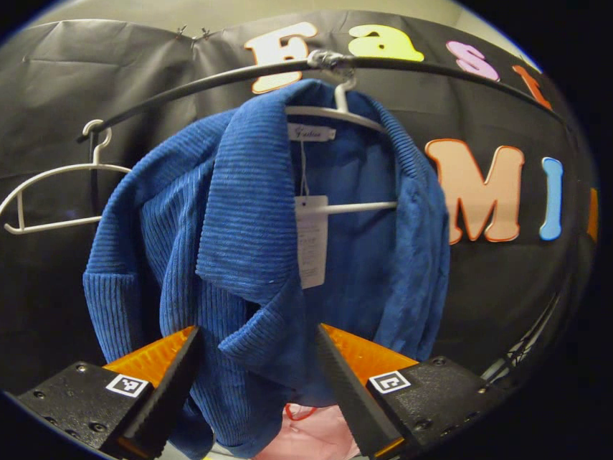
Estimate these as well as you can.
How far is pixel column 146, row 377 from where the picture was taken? About 6.1 cm
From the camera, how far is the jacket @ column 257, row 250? About 11.7 cm
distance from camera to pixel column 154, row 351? About 8.5 cm
